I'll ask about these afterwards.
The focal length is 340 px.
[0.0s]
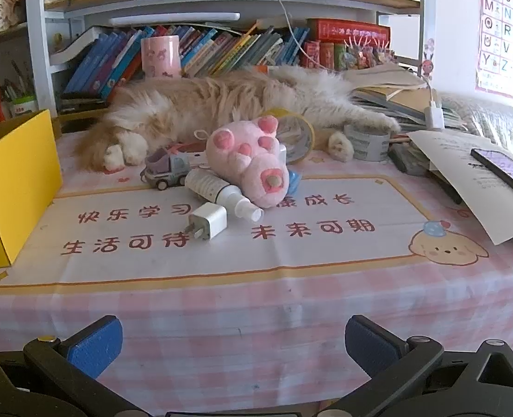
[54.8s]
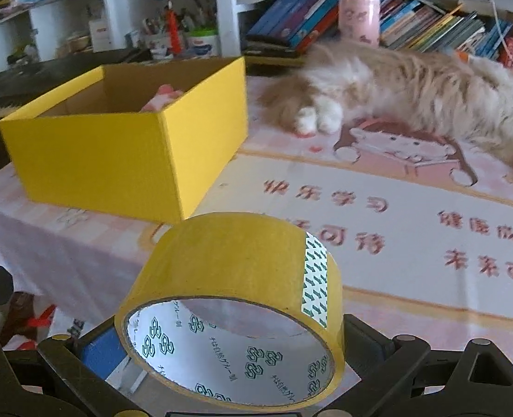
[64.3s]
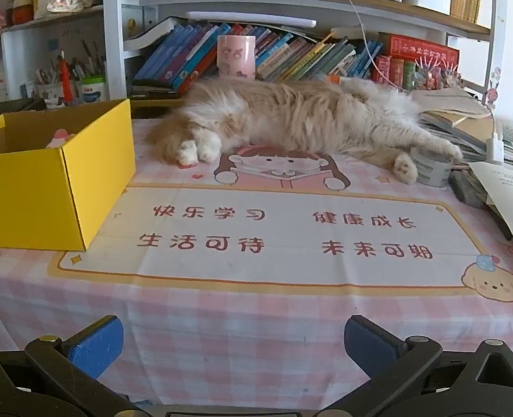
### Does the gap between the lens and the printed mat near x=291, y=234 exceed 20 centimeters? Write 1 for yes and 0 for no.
1

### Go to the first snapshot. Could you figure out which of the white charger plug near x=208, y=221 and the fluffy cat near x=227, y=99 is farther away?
fluffy cat

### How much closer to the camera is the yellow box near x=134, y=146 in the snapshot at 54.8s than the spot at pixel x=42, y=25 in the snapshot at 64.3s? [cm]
57.4

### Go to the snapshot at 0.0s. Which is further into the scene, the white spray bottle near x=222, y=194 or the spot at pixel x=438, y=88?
spot at pixel x=438, y=88

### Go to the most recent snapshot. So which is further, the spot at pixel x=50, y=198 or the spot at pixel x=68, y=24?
spot at pixel x=68, y=24

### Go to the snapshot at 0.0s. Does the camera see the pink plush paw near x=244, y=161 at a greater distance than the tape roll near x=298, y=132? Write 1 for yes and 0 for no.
0

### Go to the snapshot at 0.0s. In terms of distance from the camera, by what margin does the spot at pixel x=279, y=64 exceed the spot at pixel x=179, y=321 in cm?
55.4

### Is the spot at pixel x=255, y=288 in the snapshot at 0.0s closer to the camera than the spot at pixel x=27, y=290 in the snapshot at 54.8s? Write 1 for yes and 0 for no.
1

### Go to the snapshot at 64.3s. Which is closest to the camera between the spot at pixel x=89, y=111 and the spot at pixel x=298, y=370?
spot at pixel x=298, y=370

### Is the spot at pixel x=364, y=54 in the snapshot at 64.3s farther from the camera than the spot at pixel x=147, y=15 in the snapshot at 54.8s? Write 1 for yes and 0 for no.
0

